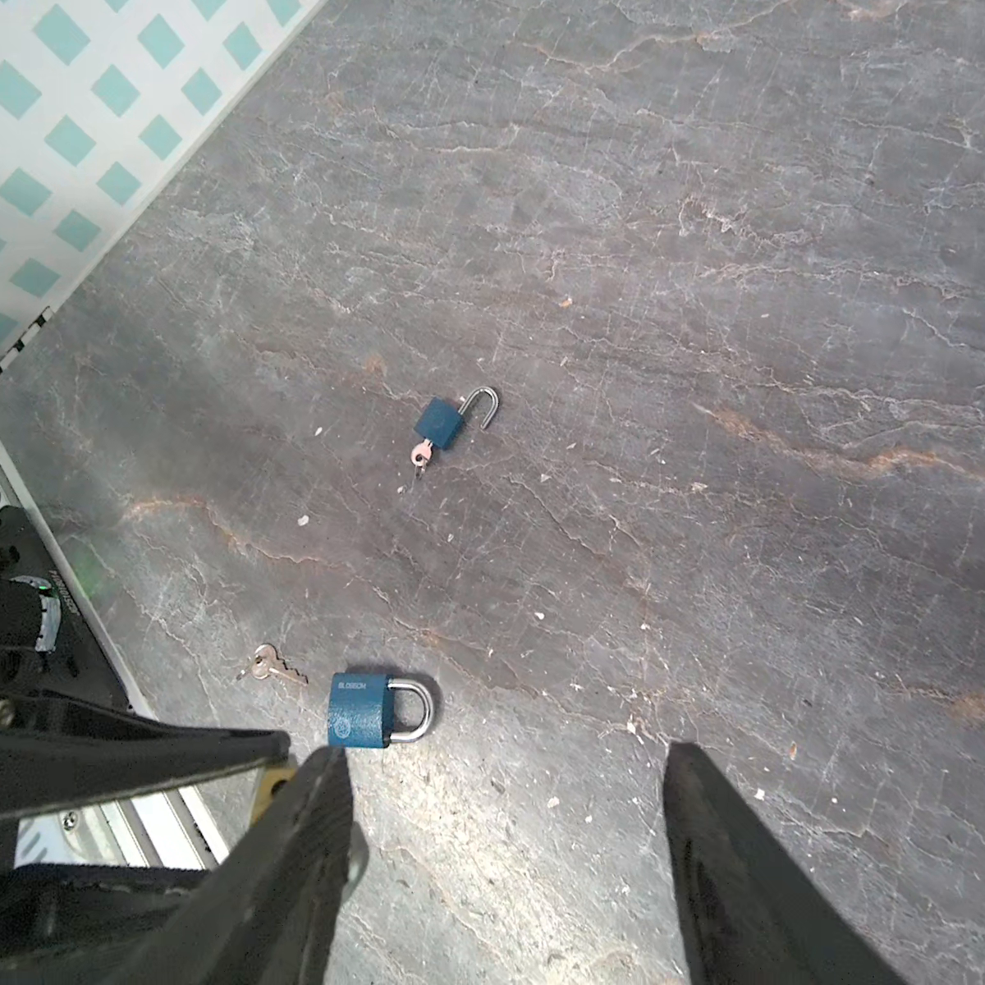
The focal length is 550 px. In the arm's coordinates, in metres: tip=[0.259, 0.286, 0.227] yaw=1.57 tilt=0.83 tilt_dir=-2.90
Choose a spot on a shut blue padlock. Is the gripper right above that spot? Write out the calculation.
Shut blue padlock: pixel (367, 708)
Going straight down, the gripper lands at: (604, 712)
Error right in the picture ~ -0.131 m
Error up in the picture ~ 0.001 m
Picture right, in the arm's axes = (cos(yaw), sin(yaw)) = (cos(1.57), sin(1.57)) = (0.001, 1.000)
Picture up, in the arm's axes = (-sin(yaw), cos(yaw)) = (-1.000, 0.001)
Move = error right * picture right + error up * picture up = -0.131 * (0.001, 1.000) + 0.001 * (-1.000, 0.001) = (-0.001, -0.131) m
Goal = tip + move = (0.259, 0.286) + (-0.001, -0.131) = (0.258, 0.155) m
Distance to move = sqrt((-0.001)**2 + (-0.131)**2) = 0.131 m
Lined up (within 0.02 m)? 0.131 >= 0.02, so no
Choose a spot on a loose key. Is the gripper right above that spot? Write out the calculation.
Loose key: pixel (271, 666)
Going straight down, the gripper lands at: (604, 712)
Error right in the picture ~ -0.208 m
Error up in the picture ~ 0.023 m
Picture right, in the arm's axes = (cos(yaw), sin(yaw)) = (cos(1.57), sin(1.57)) = (0.001, 1.000)
Picture up, in the arm's axes = (-sin(yaw), cos(yaw)) = (-1.000, 0.001)
Move = error right * picture right + error up * picture up = -0.208 * (0.001, 1.000) + 0.023 * (-1.000, 0.001) = (-0.023, -0.208) m
Goal = tip + move = (0.259, 0.286) + (-0.023, -0.208) = (0.236, 0.078) m
Distance to move = sqrt((-0.023)**2 + (-0.208)**2) = 0.209 m
Lined up (within 0.02 m)? 0.209 >= 0.02, so no
